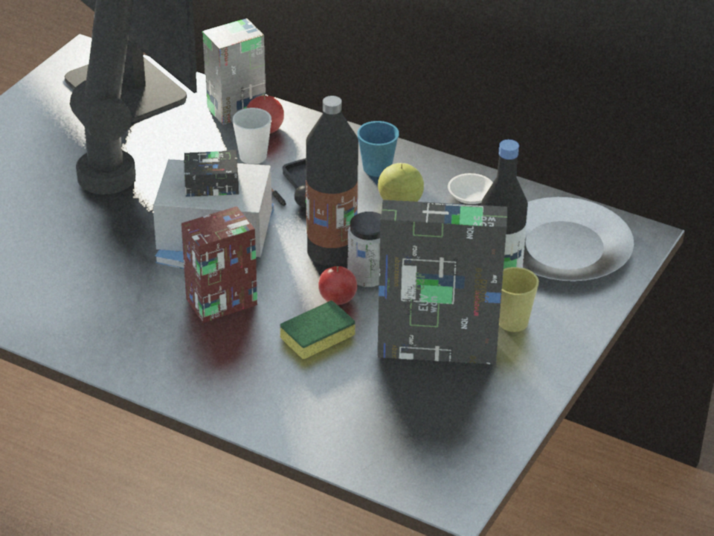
[request] Along the camera's viewing axis, how much farther is pixel 617,205 than pixel 382,307? No need to be exact.
[reply] 0.8 meters
[request] Find the real distance, not the image one, between pixel 266,211 and the sponge seen at 317,329. No need to be exact.
[reply] 0.3 meters
[request] Looking at this photo, what's the depth of the jar seen at 364,248? No need to be exact.
[reply] 3.0 meters
